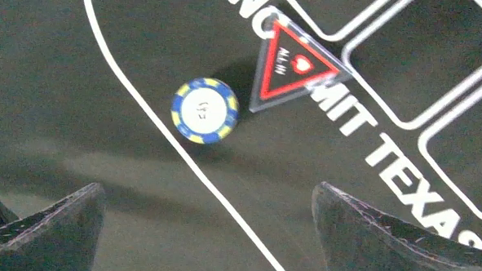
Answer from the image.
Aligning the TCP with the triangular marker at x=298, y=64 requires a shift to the right.
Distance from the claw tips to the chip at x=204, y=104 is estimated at eight centimetres.
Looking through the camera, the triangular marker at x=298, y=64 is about twenty-three centimetres away.
